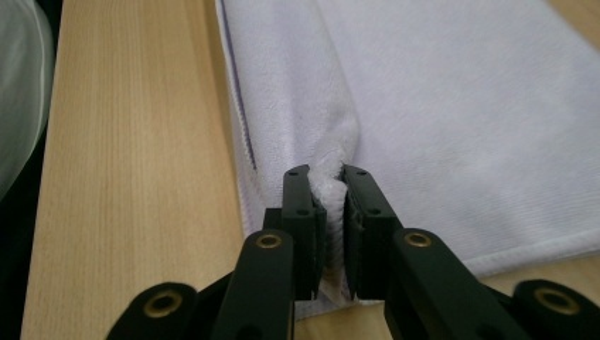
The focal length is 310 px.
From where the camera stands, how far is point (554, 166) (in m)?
0.15

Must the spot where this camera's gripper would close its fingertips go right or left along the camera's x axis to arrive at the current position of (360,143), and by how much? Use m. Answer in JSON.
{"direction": "right", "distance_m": 0.024}

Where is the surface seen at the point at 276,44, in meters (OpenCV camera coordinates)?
(-0.013, -0.070, 0.171)

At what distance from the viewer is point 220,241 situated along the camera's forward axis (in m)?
0.15

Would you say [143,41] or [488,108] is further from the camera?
[143,41]

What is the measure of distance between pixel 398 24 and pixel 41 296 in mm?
246

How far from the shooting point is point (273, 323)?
0.156ft

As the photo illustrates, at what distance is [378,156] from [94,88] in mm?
179

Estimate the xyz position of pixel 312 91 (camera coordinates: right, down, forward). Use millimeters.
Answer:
(7, -41, 162)

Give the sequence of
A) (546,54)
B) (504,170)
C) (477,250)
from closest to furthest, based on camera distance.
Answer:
(477,250) < (504,170) < (546,54)

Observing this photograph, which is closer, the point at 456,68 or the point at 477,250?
the point at 477,250

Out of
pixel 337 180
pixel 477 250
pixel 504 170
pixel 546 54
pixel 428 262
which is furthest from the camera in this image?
pixel 546 54

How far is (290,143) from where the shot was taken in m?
0.14

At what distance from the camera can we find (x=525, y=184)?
0.15m

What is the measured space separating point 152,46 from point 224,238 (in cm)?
14.9

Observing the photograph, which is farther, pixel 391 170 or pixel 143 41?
pixel 143 41

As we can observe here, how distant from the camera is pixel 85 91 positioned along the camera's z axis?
191 mm

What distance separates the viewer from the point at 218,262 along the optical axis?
14.3 centimetres

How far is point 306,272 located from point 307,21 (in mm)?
156

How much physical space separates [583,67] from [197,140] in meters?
0.23

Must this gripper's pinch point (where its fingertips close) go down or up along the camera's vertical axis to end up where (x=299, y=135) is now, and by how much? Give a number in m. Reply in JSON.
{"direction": "up", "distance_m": 0.023}

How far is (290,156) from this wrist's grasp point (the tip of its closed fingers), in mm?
30

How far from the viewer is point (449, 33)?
0.661ft

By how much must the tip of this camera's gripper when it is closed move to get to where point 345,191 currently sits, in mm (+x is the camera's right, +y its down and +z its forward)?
(5, 0, -21)

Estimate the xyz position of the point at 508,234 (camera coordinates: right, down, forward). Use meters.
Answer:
(0.089, 0.028, 0.130)

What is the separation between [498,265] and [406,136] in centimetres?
7.5

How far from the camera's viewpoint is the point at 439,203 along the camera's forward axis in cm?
14.6
